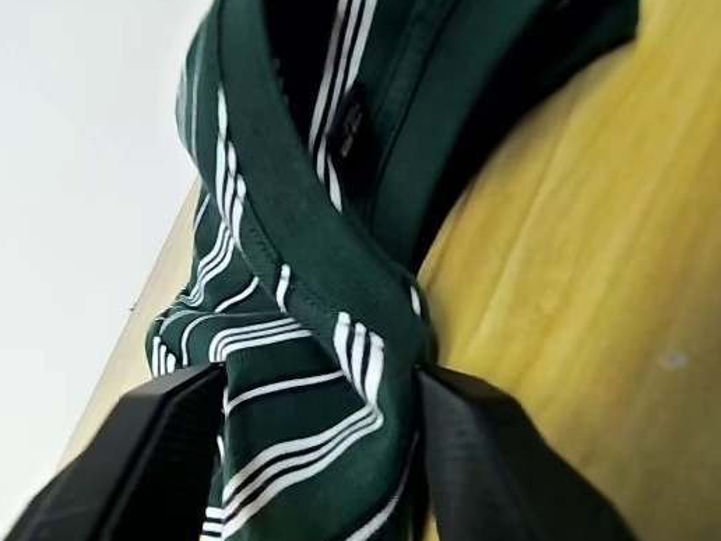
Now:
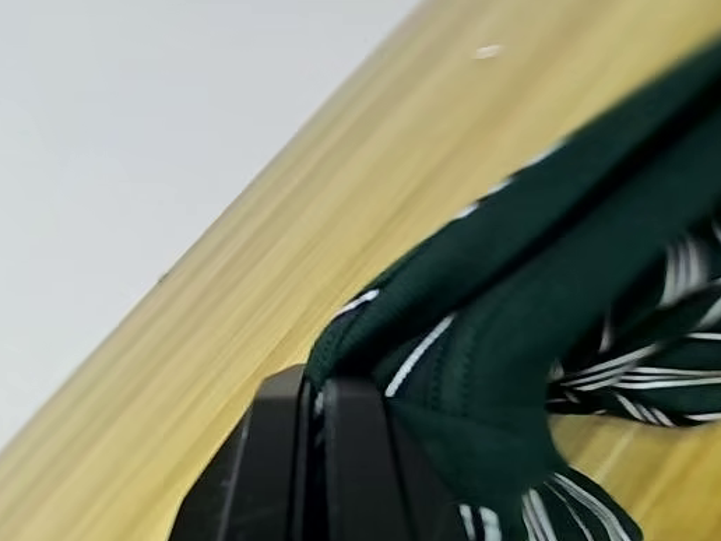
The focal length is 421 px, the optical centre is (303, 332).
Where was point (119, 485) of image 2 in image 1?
hidden
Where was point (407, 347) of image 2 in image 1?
moved
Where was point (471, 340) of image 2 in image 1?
moved
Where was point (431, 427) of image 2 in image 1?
on the gripper
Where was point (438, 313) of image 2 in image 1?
moved
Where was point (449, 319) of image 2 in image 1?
moved
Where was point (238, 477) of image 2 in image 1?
on the gripper
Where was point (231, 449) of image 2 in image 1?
on the gripper
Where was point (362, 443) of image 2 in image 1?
on the gripper
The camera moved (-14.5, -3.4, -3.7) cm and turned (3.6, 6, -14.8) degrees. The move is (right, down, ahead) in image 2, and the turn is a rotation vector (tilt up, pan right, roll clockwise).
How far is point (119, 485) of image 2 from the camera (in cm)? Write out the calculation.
In image 1: hidden, so can't triangulate
Depth ~ 40.8 cm
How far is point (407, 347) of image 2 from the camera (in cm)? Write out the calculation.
In image 1: it moved, so can't triangulate
Depth ~ 9.5 cm
